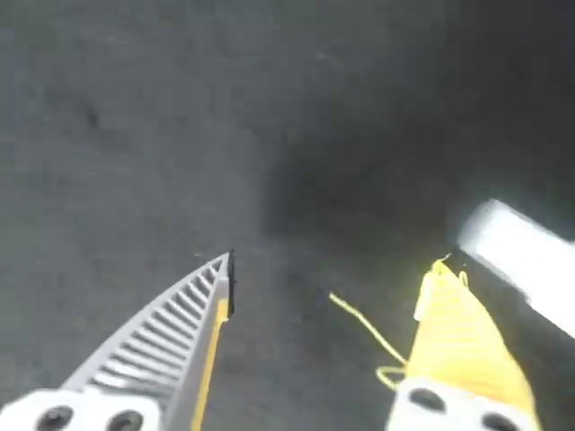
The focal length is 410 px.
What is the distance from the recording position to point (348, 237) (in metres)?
0.144

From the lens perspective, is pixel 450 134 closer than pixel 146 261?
Yes

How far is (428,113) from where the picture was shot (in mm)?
128

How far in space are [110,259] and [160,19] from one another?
9.7cm

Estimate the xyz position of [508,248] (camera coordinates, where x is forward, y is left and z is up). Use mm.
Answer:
(130, -73, -12)

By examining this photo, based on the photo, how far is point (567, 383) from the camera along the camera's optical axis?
13.1 centimetres

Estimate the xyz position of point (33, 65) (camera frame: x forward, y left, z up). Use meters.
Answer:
(0.163, 0.097, 0.058)

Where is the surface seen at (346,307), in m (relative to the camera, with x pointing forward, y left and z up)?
(0.150, -0.025, -0.036)

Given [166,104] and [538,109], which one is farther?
[166,104]

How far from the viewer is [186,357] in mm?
90

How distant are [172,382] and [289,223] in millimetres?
75

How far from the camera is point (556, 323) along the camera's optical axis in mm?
131

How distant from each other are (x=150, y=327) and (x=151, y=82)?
0.093 m

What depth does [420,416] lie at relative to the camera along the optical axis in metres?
0.072

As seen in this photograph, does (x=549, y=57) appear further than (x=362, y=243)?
No

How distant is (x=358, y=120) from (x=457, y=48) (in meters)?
0.035

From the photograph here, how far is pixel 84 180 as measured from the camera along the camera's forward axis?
168mm

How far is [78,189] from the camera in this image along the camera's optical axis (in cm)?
16.9

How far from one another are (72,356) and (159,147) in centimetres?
11.0

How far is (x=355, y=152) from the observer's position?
0.446ft

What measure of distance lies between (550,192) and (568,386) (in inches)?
2.54
